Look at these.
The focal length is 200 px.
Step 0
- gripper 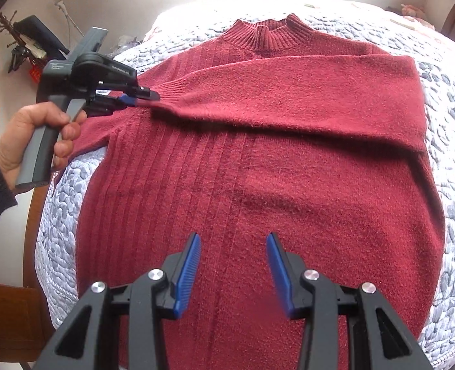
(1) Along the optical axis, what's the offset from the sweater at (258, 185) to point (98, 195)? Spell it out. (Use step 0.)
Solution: two inches
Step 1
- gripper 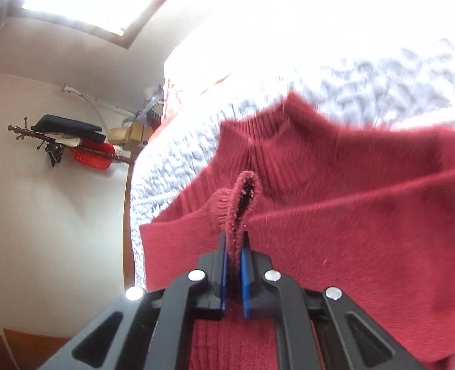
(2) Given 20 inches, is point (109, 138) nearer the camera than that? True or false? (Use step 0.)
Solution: true
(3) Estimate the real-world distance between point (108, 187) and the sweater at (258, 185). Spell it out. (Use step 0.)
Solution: eight inches
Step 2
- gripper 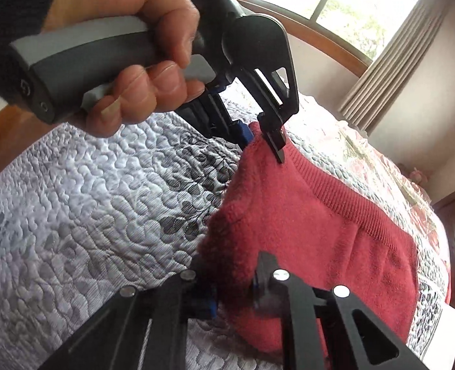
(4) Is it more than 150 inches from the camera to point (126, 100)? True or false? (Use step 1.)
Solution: false
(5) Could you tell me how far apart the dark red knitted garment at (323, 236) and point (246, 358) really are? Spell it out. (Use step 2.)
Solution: eight inches
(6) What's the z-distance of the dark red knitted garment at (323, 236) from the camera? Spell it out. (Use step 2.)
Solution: ten inches
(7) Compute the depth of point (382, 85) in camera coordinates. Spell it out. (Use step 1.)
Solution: four inches
